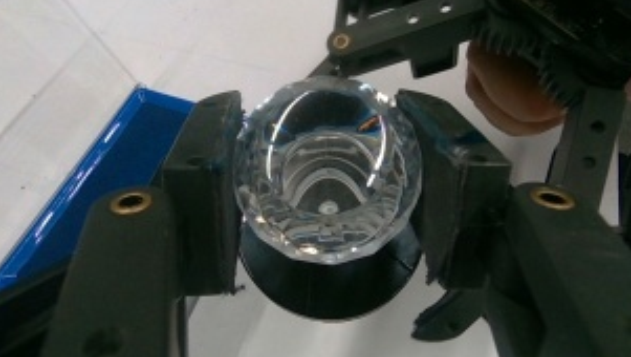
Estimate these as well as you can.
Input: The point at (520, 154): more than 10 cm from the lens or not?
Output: Yes
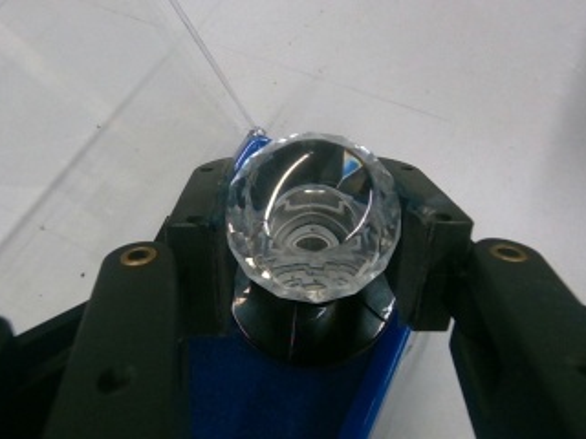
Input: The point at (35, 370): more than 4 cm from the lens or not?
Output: Yes
